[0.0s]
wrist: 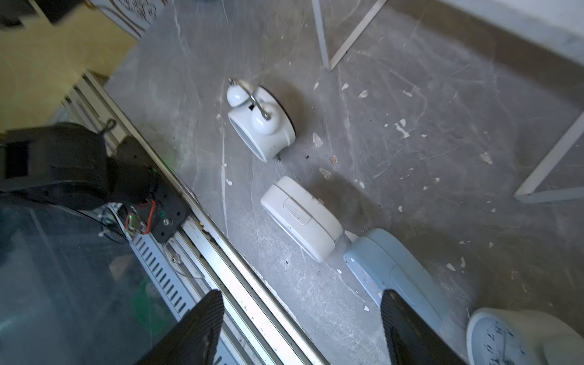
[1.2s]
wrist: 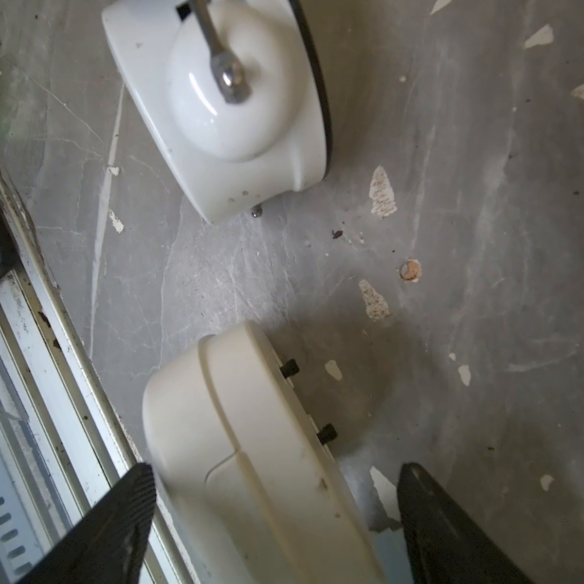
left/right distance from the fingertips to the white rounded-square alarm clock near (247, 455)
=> Close to 0.6 centimeters to the left.
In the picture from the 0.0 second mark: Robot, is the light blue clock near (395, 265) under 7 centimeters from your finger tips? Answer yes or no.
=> No
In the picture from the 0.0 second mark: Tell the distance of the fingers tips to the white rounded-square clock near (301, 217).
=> 10.5 centimeters in a straight line.
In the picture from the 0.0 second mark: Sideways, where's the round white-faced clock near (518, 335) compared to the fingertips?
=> It's 19.3 centimeters to the right.
